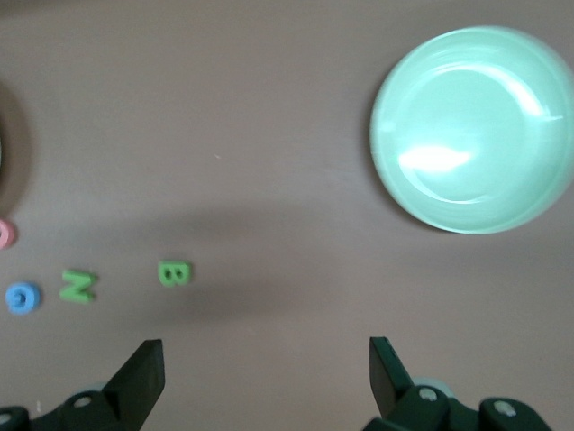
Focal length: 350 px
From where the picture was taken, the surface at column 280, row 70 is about 363 mm away.
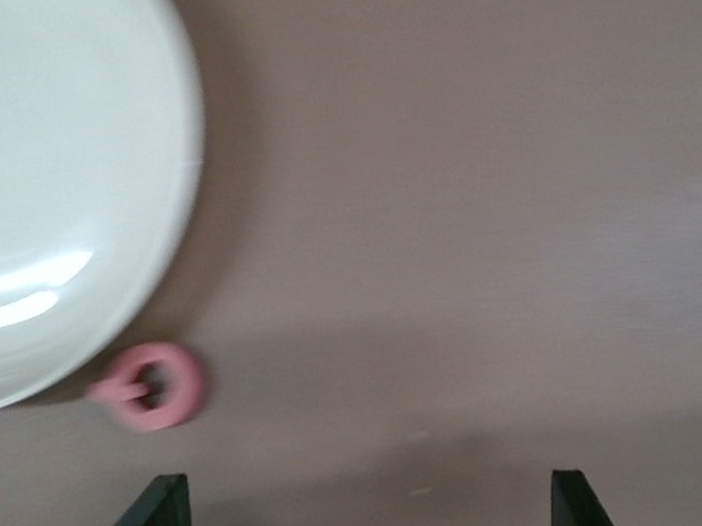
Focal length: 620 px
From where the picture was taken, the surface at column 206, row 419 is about 239 mm away.
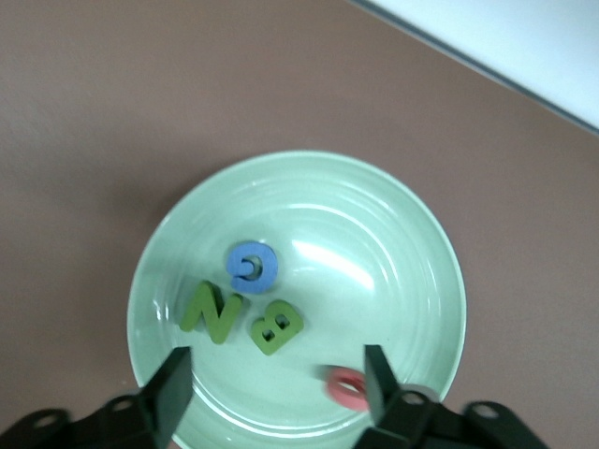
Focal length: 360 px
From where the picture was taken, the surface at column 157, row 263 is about 201 mm away.
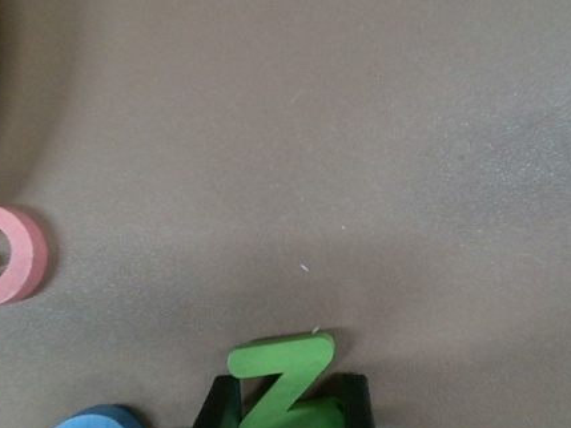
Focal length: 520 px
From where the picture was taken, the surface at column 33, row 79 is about 178 mm away.
